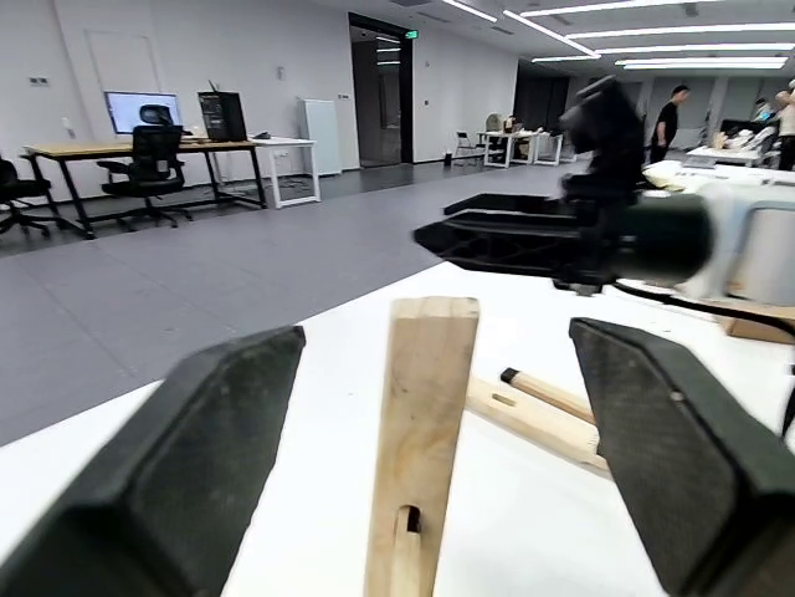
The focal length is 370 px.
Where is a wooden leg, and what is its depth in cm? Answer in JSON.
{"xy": [431, 335], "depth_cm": 11.1}
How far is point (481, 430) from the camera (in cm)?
36.5
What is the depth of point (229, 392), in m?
0.07
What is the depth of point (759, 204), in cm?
17.0
